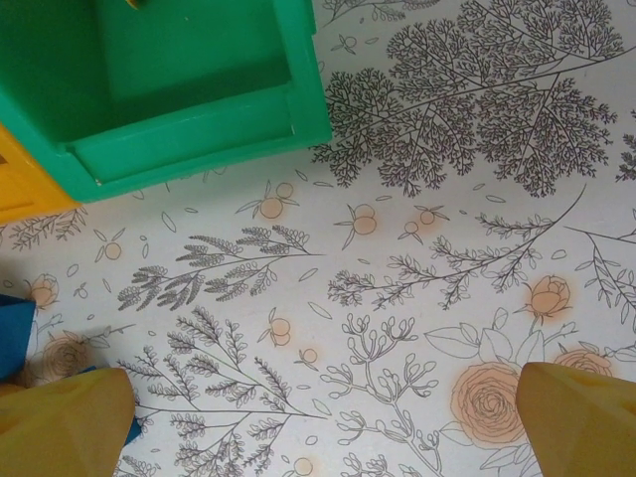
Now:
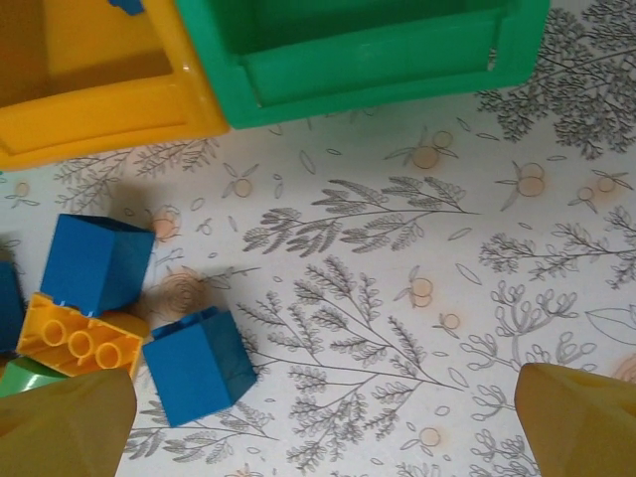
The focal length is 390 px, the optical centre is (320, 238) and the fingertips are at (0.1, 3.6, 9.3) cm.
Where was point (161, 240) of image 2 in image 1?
[41, 307]
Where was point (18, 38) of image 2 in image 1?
out of view
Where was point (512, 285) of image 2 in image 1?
[359, 316]
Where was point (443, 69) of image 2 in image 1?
[253, 137]
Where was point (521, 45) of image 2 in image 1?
[311, 113]
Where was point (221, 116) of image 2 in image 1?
[65, 195]
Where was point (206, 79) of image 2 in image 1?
[39, 166]
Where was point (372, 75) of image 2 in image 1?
[191, 148]
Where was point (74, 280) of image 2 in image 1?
out of view
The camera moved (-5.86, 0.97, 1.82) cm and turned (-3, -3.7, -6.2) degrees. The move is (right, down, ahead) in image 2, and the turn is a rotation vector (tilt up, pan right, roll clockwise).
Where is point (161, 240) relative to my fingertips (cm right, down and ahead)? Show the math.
Same point in image 1: (41, 307)
Lens distortion: small
Without the rotation = (41, 307) rotated by (3, 3.7, 6.2) degrees = (74, 256)
Disparity in x = 74 − 161 = -87 px
Pixels from centre = 74 − 320 = -246 px
Depth = (focal length × move right − pixels from centre × move ahead) / disparity = (390 × (-5.86) − (-246) × 1.82) / (-87) = (-2285.4 − (-447.72)) / (-87) = -1837.68 / (-87) = 21.1 cm
Right of the camera = (x − centre x) × depth / focal length = (161 − 320) × 21.1 / 390 = -8.6 cm
Down from the camera = (y − centre y) × depth / focal length = (240 − 238) × 21.1 / 390 = 0.1 cm
Offset = (right, down, depth) − fingertips = (-8.6, 0.1, 21.1) − (0.1, 3.6, 9.3) = (-8.7, -3.5, 11.8) cm
Between the fingers? no
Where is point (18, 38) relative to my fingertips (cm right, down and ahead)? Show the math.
Same point in image 1: out of view, so can't triangulate
Depth ≈ 19.4 cm
Right of the camera ≈ -15.3 cm
Down from the camera ≈ -10.1 cm
Offset = (right, down, depth) − fingertips = (-15.3, -10.1, 19.4) − (0.1, 3.6, 9.3) = (-15.4, -13.7, 10.1) cm
Between the fingers? no
